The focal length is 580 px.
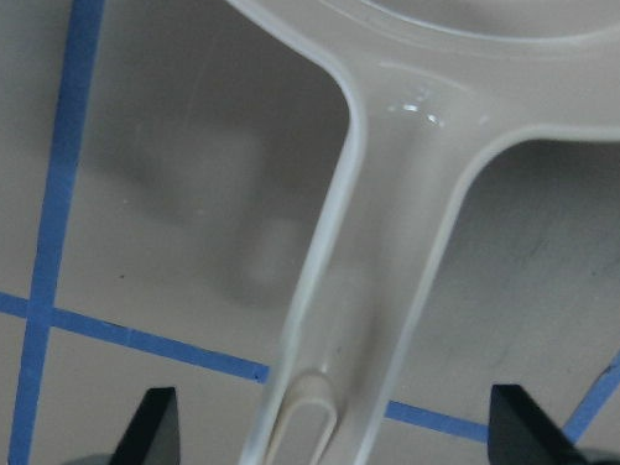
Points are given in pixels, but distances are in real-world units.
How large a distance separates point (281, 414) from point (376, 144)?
86 mm

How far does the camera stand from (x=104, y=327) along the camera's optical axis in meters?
0.234

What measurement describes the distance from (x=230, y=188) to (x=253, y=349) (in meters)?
0.072

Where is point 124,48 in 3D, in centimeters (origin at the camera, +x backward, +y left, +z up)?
(-18.9, 6.0, 6.0)

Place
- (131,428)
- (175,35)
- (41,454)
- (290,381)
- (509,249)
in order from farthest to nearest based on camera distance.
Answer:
(41,454) → (509,249) → (175,35) → (290,381) → (131,428)

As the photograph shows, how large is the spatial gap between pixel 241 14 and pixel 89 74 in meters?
0.055

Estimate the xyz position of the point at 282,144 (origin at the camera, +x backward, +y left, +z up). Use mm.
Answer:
(-203, 10, 31)

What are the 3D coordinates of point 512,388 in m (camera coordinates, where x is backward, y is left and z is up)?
(-0.140, -0.049, -0.038)

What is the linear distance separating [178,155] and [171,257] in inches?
1.63

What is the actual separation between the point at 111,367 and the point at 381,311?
0.126m

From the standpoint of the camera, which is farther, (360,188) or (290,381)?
(360,188)

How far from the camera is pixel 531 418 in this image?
0.125m

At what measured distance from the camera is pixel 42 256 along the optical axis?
0.721 ft

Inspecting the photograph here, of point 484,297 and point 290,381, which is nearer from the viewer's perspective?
point 290,381

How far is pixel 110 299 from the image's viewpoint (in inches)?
8.99

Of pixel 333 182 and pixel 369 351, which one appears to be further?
pixel 333 182

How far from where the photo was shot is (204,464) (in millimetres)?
267

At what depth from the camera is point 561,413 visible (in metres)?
0.256

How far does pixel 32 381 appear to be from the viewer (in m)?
0.245

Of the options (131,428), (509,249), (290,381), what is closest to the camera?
(131,428)

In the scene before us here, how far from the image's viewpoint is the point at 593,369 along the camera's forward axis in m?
0.245

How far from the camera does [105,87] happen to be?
19.3 centimetres

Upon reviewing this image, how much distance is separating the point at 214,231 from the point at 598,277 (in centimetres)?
14.9
